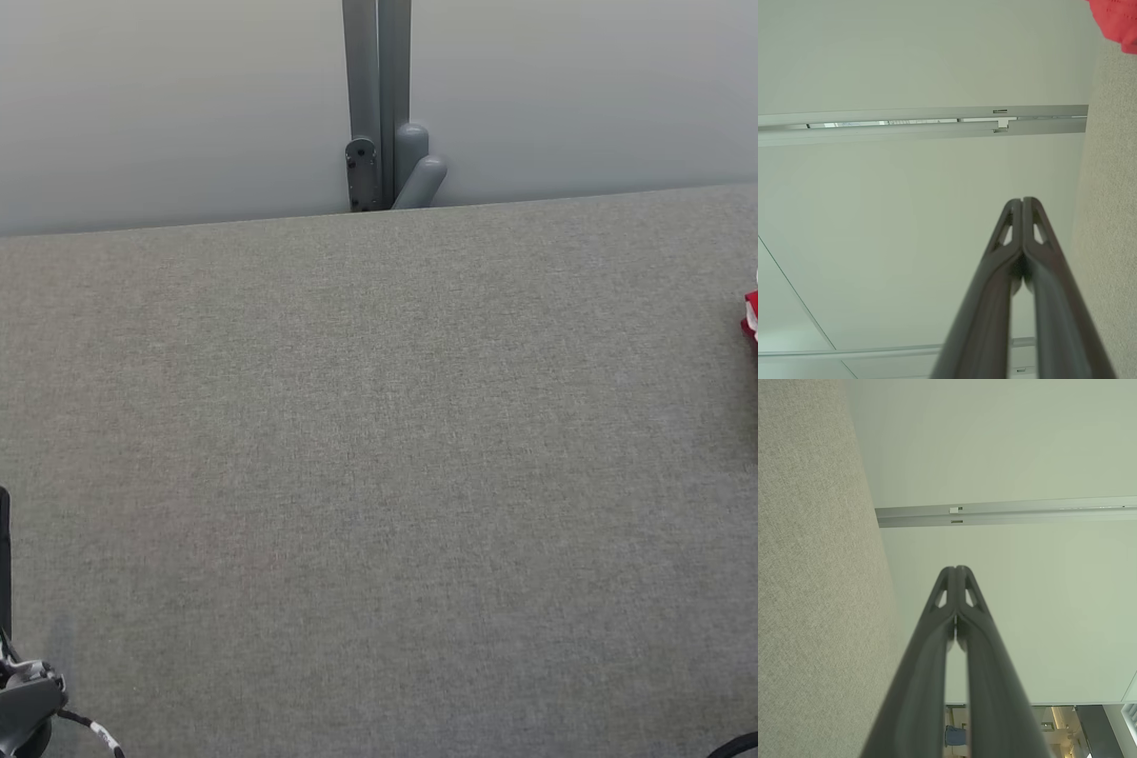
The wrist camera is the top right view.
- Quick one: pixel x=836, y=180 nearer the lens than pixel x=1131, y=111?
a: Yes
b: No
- b: No
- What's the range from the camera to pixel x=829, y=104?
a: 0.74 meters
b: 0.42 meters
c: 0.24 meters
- a: 0.74 meters
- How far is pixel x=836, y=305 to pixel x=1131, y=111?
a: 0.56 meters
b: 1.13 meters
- b: 1.13 meters
